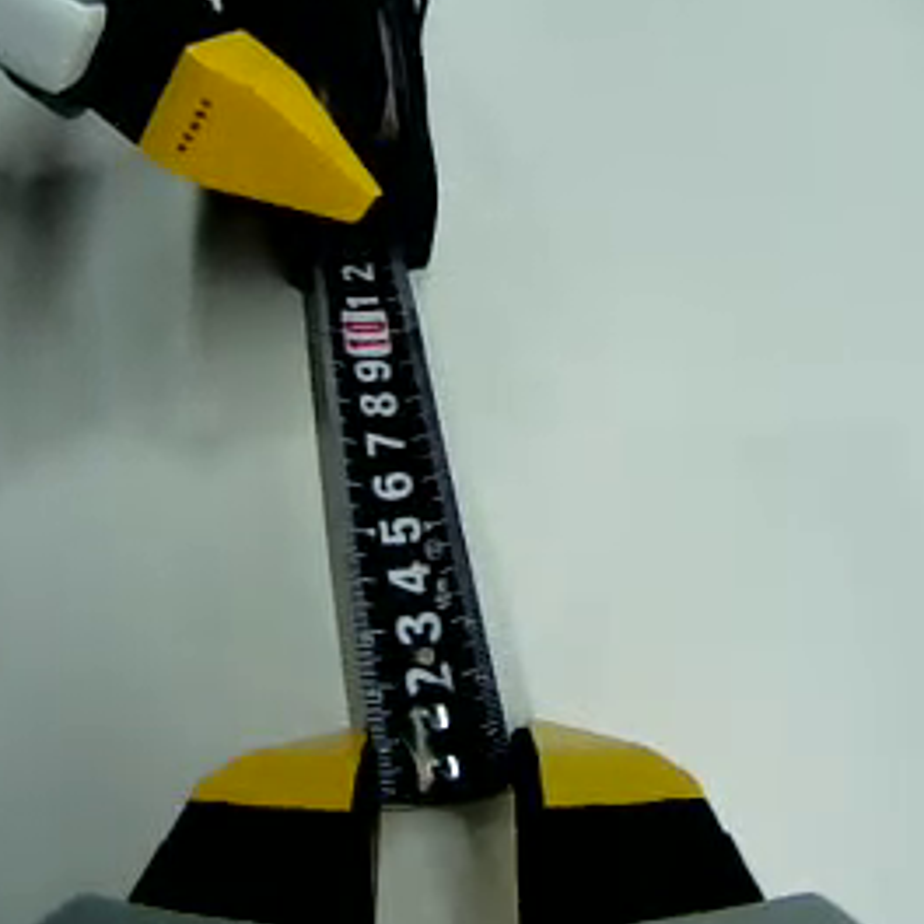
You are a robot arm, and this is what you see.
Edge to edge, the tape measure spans 2.4 cm.
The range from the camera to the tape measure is 11.9 cm.
